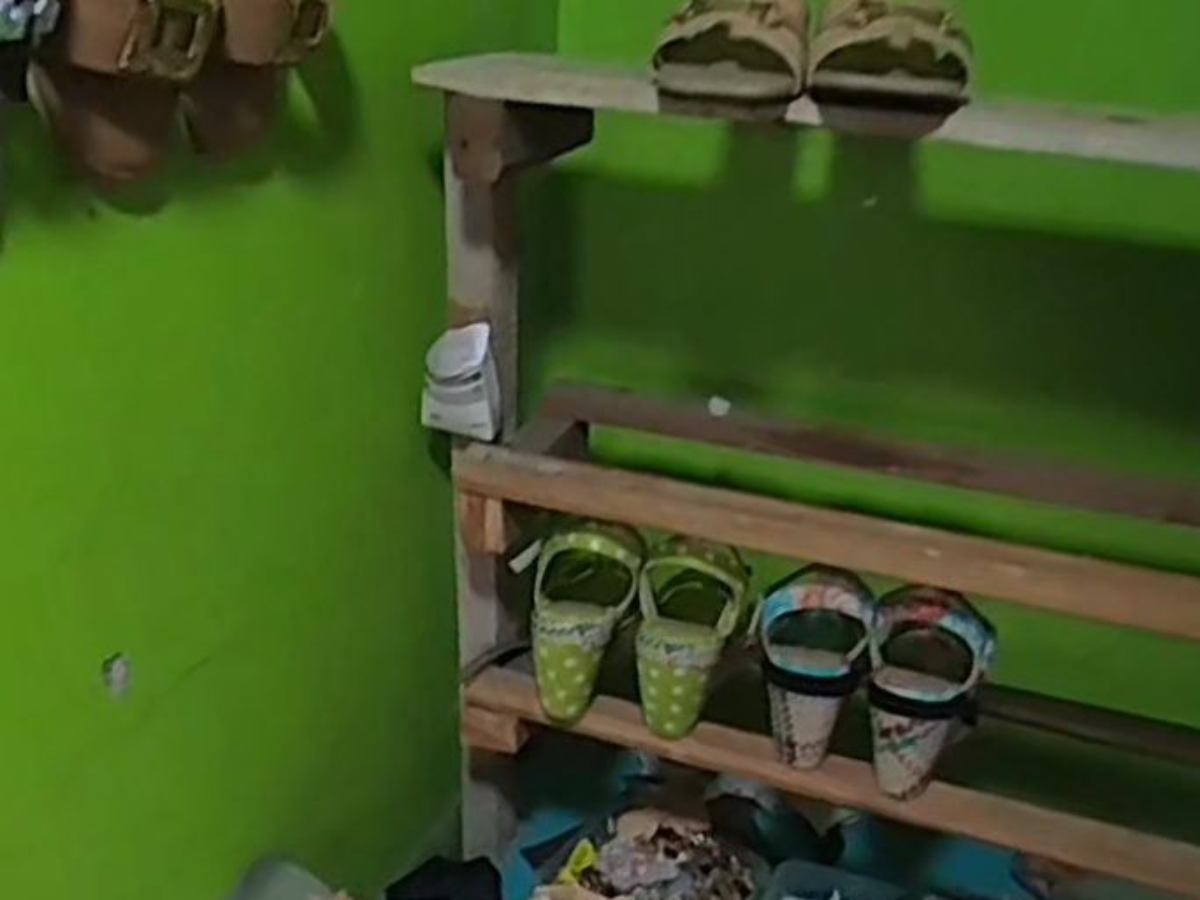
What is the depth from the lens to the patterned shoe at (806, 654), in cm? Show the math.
Edge pixels: (825, 565), (789, 766)
Actual size parallel to the image plane ≈ 14.8 cm
Size in pixels = sqrt((825 - 789)^2 + (766 - 565)^2) = 204 px
Focal length ≈ 1170 px
Depth = focal length * actual size / size in pixels = 1170 * 14.8 / 204 = 84.9 cm
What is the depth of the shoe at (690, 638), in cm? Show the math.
Edge pixels: (697, 538), (683, 737)
Actual size parallel to the image plane ≈ 14.7 cm
Size in pixels = sqrt((697 - 683)^2 + (737 - 538)^2) = 199 px
Depth = focal length * actual size / size in pixels = 1170 * 14.7 / 199 = 86.4 cm
